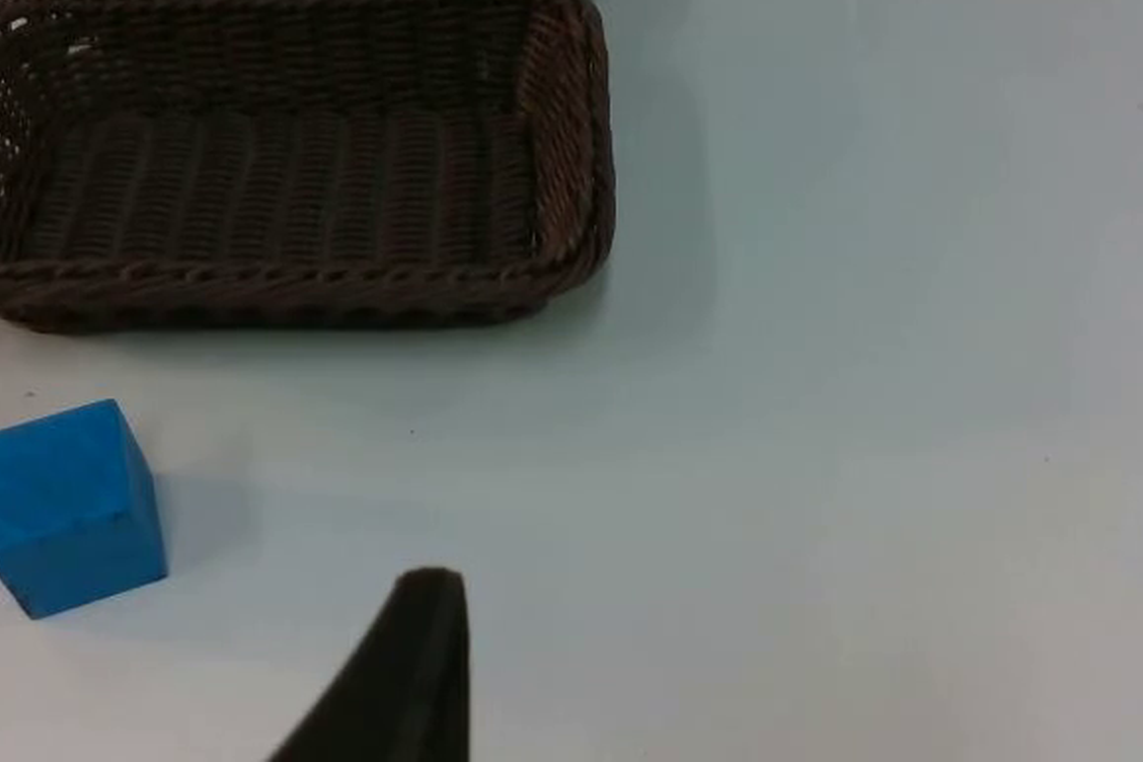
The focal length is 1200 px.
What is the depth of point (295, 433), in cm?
48.0
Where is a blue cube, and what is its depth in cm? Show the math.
Position in the image: (68, 504)
Opposite edges: (40, 419), (91, 601)
Apparent size = √((91 − 40)² + (601 − 419)²) = 189 px
Physical size ≈ 6.8 cm
Distance = focal length × physical size / apparent size = 1200 × 6.8 / 189 = 43.2 cm
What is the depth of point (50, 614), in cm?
43.4
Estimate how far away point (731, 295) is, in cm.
51.9
